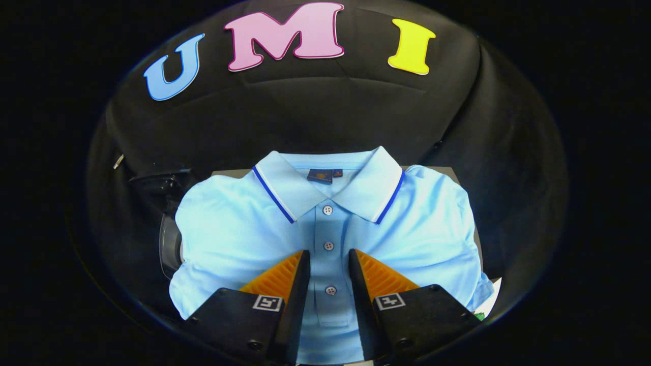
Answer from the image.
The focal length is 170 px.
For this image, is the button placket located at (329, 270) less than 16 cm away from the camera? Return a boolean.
true
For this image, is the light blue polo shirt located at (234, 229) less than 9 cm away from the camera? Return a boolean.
false
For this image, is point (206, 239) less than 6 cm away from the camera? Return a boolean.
false
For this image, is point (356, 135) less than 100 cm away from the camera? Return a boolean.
true
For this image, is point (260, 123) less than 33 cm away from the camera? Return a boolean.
false
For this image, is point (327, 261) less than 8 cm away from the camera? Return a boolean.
false
